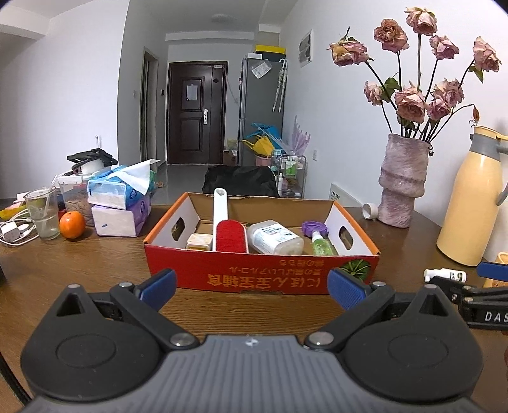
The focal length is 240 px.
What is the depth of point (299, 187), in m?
2.161
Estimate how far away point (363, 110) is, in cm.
114.3
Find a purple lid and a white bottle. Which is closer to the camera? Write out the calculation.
Purple lid: at (309, 227), depth ≈ 51.1 cm
White bottle: at (429, 274), depth ≈ 33.5 cm
Compare the depths: 33.5 < 51.1
Closer: white bottle
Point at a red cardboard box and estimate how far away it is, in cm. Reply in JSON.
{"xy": [200, 270], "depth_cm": 30.5}
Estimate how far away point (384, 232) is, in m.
0.537
